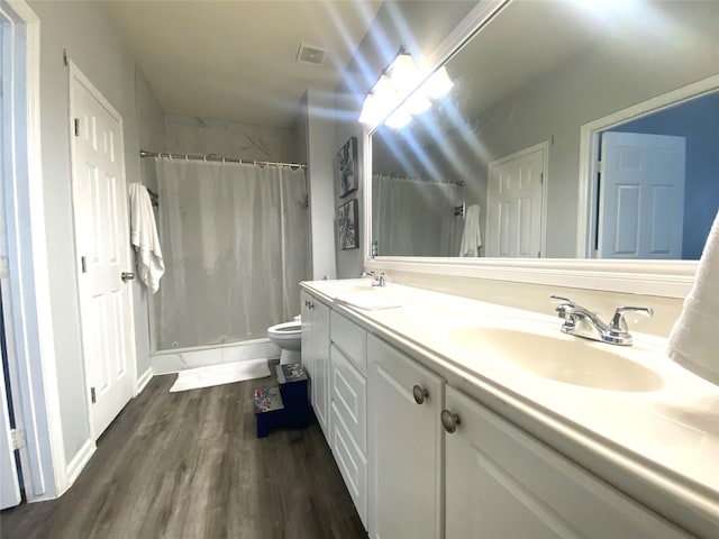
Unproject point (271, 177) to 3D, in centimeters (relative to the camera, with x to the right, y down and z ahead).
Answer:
(-86, -89, 284)

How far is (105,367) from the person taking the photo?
1.70 metres

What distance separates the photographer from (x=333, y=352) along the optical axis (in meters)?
1.25

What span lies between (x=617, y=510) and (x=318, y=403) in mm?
1433

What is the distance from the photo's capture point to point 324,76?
254 centimetres

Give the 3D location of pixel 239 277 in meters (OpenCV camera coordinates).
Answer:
(-1.15, 0.08, 2.82)

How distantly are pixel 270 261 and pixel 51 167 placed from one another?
1.74 metres

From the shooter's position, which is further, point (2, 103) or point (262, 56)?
point (262, 56)

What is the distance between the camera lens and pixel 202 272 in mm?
2709

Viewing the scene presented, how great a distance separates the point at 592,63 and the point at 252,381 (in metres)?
2.61

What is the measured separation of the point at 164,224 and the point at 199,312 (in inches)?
33.2

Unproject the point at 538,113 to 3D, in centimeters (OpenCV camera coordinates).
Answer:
(57, -50, 94)

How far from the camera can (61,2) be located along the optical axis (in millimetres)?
1316

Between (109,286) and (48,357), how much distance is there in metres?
0.69

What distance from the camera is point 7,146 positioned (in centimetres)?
108

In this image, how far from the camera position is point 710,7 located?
58cm

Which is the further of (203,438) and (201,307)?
(201,307)

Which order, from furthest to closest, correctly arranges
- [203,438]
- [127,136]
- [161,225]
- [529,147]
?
[161,225], [127,136], [203,438], [529,147]

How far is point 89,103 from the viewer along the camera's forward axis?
5.20 ft

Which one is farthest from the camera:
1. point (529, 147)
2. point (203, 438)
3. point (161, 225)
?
point (161, 225)

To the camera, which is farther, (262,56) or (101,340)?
(262,56)

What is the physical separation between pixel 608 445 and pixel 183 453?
1841 mm

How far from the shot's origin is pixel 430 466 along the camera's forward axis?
0.59 metres
